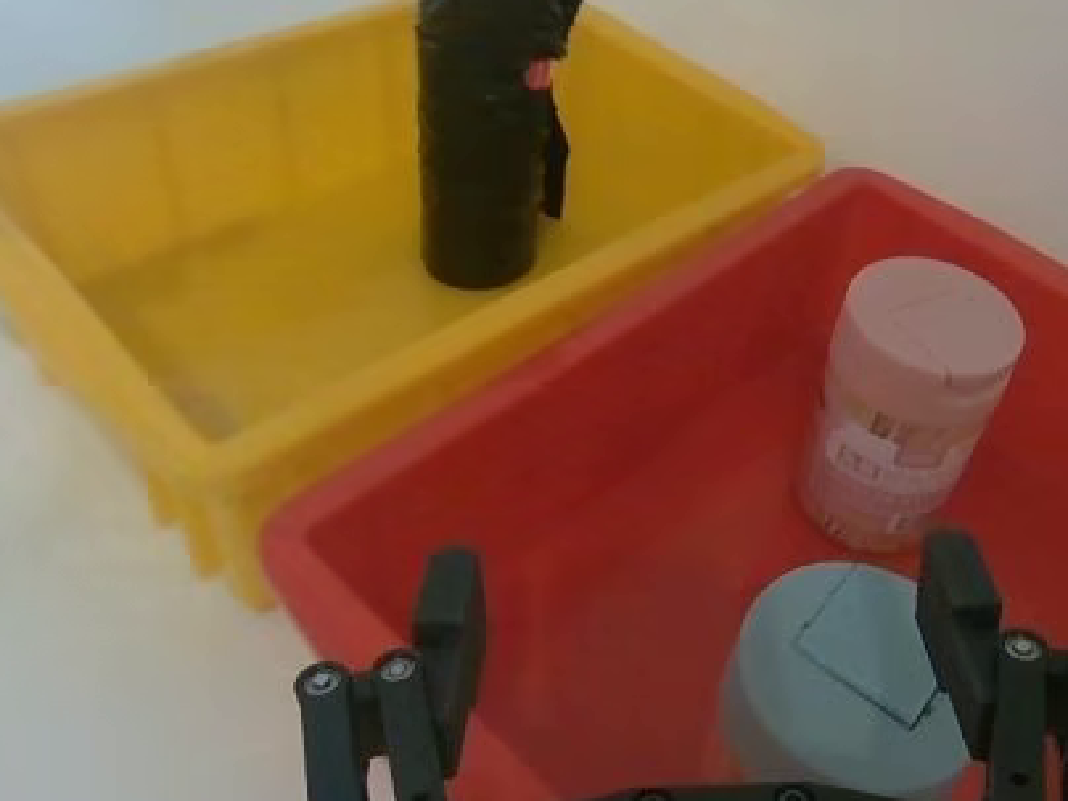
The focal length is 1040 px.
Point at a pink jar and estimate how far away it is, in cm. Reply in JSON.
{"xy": [929, 342], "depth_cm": 27.3}
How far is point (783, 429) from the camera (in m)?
0.355
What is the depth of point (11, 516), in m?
0.295
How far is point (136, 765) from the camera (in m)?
0.250
